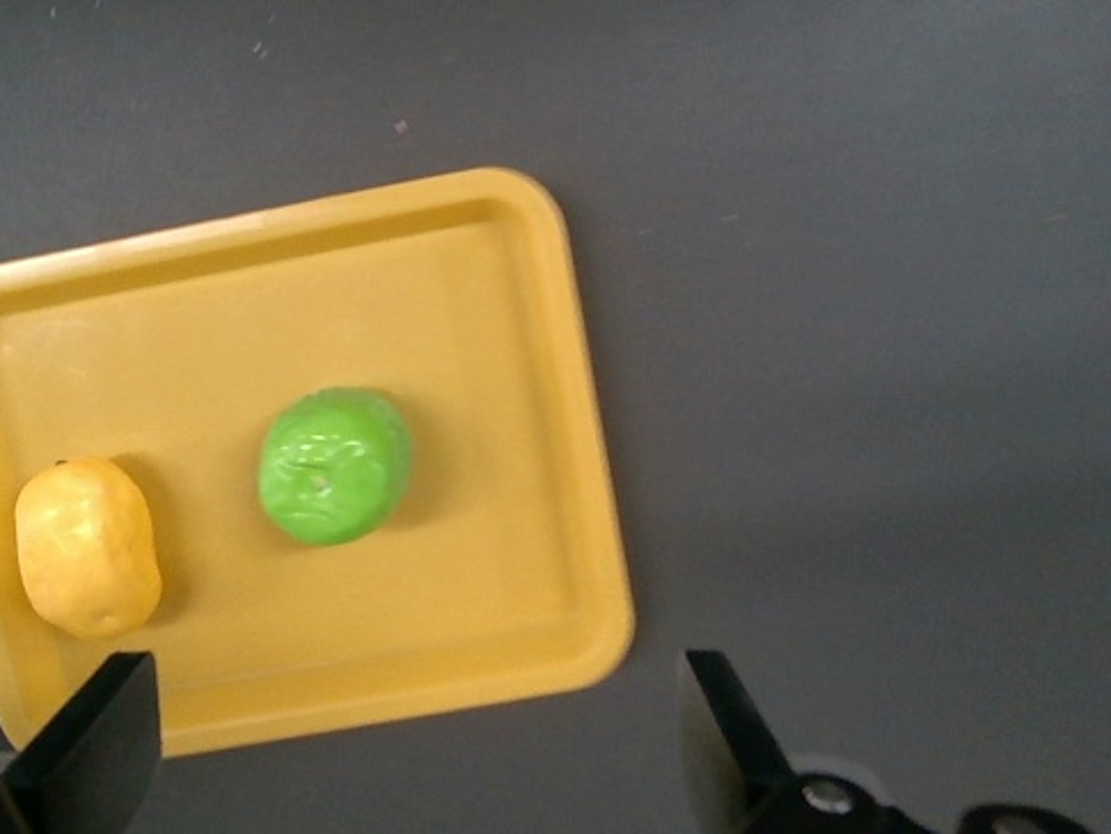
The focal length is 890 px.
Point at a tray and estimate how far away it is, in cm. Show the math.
Location: (477, 255)
Edge pixels: (220, 221), (320, 731)
Apparent span = √((320 - 220)² + (731 - 221)²) = 520 px
Actual span ≈ 25.9 cm
Depth = focal length × actual span / apparent span = 890 × 25.9 / 520 = 44.3 cm
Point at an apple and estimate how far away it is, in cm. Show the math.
Location: (335, 468)
Edge pixels: (335, 390), (335, 544)
Apparent span = 544 - 390 = 154 px
Actual span ≈ 6.9 cm
Depth = focal length × actual span / apparent span = 890 × 6.9 / 154 = 39.9 cm
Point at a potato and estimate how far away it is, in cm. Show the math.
Location: (88, 544)
Edge pixels: (72, 462), (100, 640)
Apparent span = √((100 - 72)² + (640 - 462)²) = 180 px
Actual span ≈ 8.6 cm
Depth = focal length × actual span / apparent span = 890 × 8.6 / 180 = 42.5 cm
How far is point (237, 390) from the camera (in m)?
0.450
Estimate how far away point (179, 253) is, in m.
0.423
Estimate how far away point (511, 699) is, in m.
0.470
